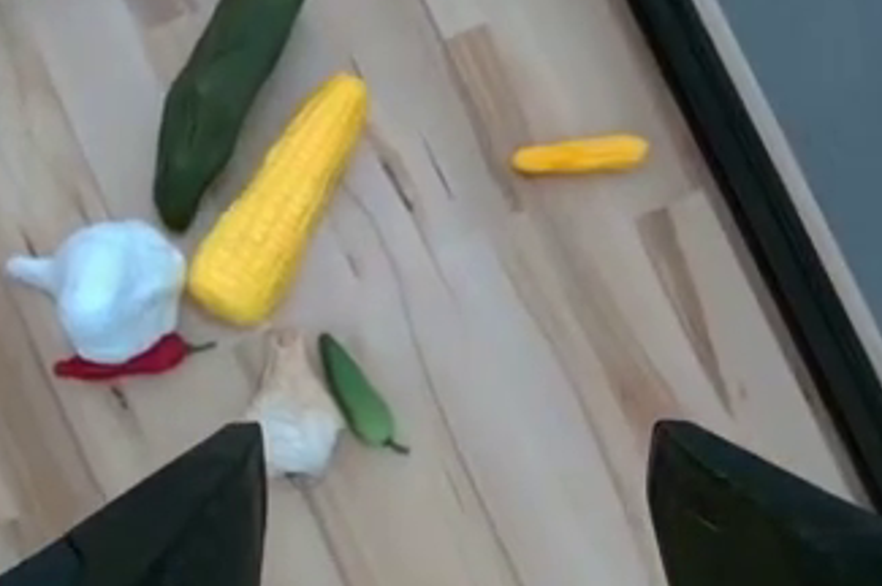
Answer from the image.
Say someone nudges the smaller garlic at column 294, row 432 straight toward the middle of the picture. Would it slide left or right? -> right
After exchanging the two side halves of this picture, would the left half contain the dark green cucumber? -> no
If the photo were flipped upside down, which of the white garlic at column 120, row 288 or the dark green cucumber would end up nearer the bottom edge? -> the dark green cucumber
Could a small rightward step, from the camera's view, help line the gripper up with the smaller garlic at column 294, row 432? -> no
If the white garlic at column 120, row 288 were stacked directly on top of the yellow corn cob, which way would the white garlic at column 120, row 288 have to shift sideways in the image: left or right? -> right
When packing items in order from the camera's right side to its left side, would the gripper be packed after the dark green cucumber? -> no
